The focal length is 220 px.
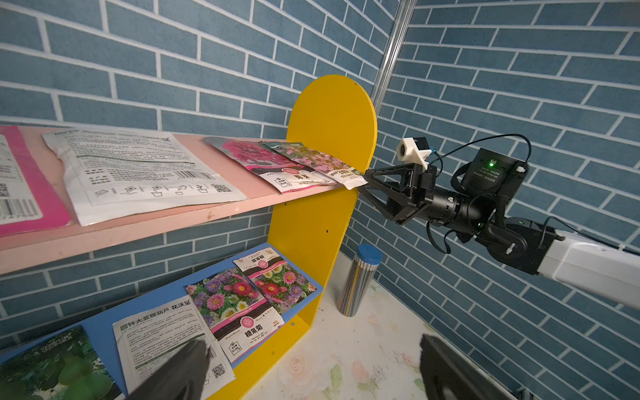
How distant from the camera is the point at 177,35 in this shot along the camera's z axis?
1.215 ft

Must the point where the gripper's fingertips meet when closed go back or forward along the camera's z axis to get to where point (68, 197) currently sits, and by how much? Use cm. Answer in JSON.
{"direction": "forward", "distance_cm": 5.4}

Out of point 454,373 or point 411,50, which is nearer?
point 454,373

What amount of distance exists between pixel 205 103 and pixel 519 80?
0.72 metres

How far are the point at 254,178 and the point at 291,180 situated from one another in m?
0.04

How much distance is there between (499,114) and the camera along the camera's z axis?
0.57 m

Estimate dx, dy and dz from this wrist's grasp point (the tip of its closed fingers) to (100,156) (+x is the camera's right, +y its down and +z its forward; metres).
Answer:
(-0.177, -0.096, 0.092)

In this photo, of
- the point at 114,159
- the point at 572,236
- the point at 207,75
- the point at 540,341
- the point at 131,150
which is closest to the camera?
the point at 114,159

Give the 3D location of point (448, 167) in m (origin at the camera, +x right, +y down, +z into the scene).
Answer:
(0.403, -0.130, 0.664)

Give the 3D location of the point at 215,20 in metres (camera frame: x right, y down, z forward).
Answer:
(-0.170, -0.319, 0.395)

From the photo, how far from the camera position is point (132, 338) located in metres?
0.33

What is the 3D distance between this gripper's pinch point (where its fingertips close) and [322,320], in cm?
57.4

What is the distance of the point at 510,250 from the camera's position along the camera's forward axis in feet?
1.03

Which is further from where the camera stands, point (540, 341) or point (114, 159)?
point (540, 341)

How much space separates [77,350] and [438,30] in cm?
99.6

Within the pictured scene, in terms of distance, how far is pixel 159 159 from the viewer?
0.727 ft

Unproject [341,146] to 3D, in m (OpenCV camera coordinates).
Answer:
(0.055, -0.119, 0.424)

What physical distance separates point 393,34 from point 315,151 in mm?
546

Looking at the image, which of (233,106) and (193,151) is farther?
(233,106)

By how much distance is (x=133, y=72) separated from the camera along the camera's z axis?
1.169 feet

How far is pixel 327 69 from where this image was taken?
599 millimetres

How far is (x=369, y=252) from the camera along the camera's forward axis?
59.7 centimetres

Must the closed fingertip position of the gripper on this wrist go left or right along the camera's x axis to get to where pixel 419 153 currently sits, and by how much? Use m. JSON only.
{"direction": "right", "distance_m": 0.177}

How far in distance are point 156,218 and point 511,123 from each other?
2.467 feet

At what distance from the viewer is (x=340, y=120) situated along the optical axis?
415 mm

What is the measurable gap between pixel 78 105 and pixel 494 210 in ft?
2.13

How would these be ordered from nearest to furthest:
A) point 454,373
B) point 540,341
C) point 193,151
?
1. point 454,373
2. point 193,151
3. point 540,341
